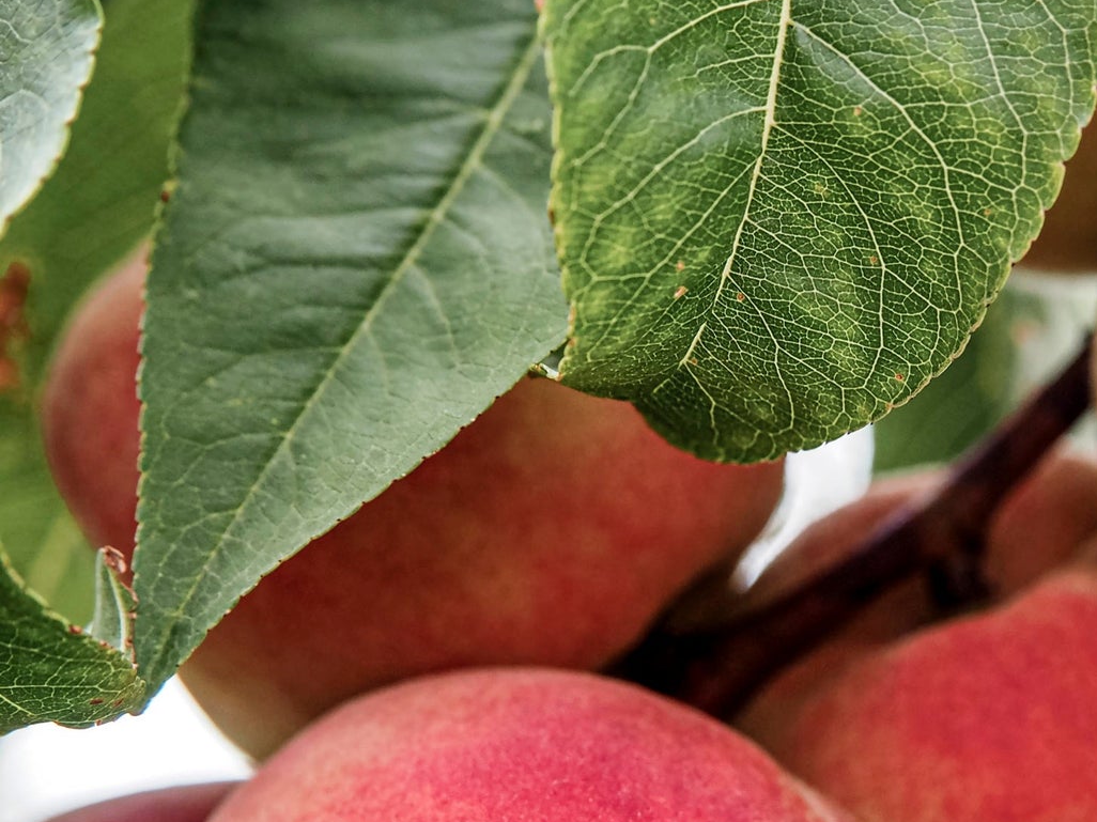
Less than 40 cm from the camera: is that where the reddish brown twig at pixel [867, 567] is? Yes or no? yes
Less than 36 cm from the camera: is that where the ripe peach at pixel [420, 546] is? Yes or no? yes
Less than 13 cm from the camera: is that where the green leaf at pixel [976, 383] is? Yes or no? no
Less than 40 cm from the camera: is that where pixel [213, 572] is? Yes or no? yes
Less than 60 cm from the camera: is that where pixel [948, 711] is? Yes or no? yes
